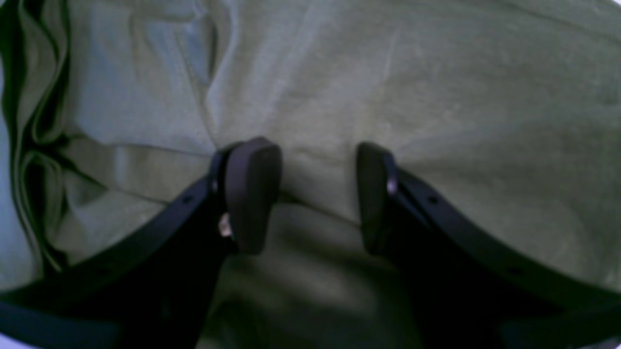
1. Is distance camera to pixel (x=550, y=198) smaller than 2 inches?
nope
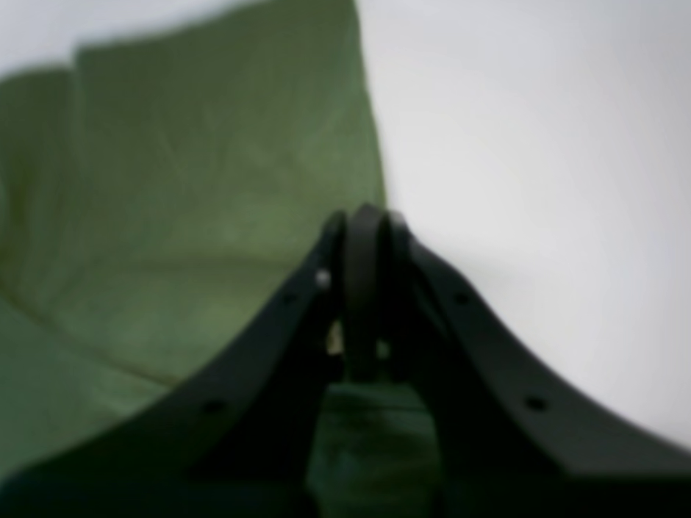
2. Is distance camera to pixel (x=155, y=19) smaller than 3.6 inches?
nope
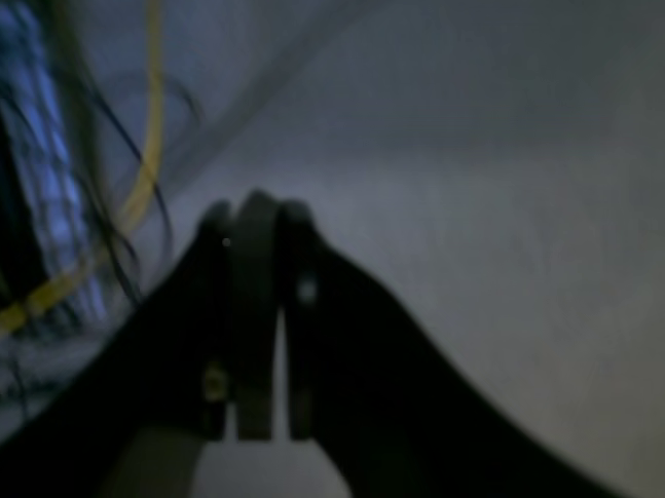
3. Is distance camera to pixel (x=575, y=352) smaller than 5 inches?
nope
